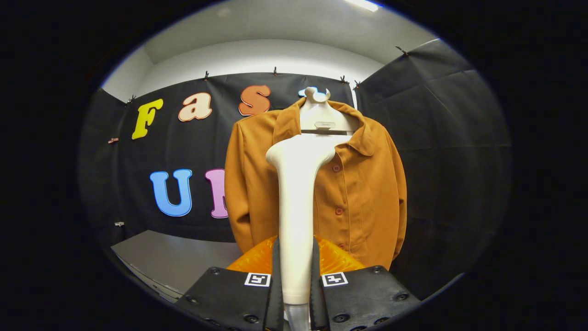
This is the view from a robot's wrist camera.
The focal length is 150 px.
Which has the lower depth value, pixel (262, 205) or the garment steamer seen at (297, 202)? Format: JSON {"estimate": "garment steamer seen at (297, 202)"}
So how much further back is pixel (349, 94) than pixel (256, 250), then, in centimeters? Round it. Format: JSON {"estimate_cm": 103}
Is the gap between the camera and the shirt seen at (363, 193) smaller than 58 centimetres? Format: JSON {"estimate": true}
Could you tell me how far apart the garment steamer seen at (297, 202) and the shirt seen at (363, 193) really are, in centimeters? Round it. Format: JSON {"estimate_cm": 24}
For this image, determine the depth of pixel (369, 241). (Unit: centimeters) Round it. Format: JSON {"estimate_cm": 30}
